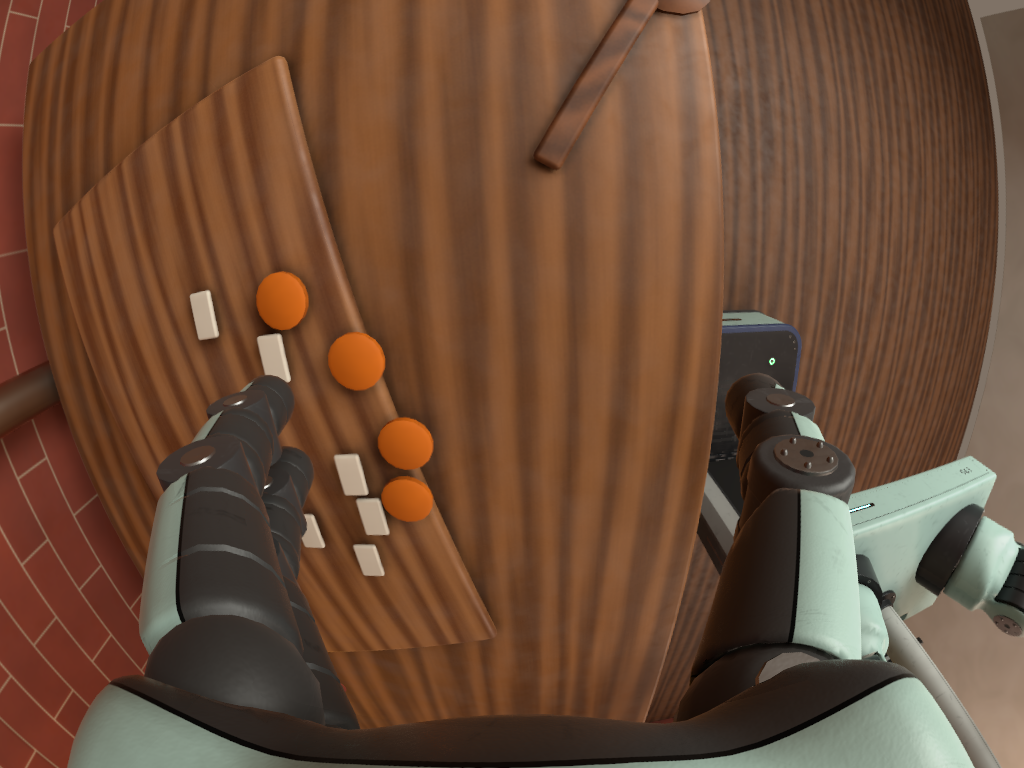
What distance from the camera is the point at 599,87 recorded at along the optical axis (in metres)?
0.29

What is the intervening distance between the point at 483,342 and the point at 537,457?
12.4cm

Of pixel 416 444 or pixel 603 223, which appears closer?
pixel 603 223

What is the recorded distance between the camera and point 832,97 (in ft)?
3.26

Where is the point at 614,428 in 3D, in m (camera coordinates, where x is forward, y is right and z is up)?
(0.406, 0.097, -0.042)

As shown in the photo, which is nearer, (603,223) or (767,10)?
(603,223)

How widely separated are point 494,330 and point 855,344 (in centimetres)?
162.9

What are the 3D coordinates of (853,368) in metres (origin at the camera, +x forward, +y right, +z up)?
(1.343, 1.331, 0.060)

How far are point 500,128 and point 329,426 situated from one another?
0.992ft

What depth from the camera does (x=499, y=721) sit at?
0.03 meters

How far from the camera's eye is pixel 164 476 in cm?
7.4

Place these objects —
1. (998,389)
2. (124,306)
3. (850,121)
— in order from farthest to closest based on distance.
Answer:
(998,389)
(850,121)
(124,306)

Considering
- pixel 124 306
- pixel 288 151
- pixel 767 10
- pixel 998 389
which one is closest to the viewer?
pixel 288 151

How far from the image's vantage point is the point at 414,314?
0.37 meters

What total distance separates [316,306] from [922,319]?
2.14 meters

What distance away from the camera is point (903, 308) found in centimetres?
125.4

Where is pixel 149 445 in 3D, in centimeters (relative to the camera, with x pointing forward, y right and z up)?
(39.2, -43.1, -7.3)

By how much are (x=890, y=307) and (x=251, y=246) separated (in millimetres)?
1968

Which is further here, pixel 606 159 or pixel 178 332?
pixel 178 332

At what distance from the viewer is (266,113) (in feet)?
0.93

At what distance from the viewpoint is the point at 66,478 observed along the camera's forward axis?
0.49m

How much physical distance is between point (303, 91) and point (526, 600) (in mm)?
588

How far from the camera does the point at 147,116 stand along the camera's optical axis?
0.28 meters
